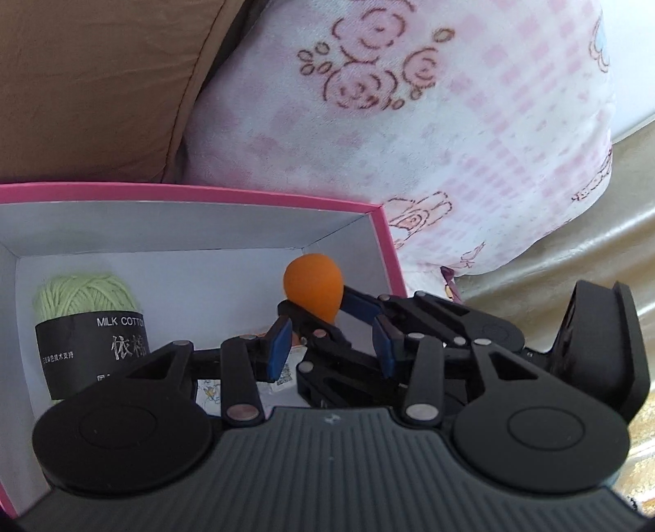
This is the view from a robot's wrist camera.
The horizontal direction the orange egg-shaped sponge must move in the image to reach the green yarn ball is left.
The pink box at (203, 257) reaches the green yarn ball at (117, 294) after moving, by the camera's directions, 1.3 cm to the left, 1.9 cm down and 10.3 cm back.
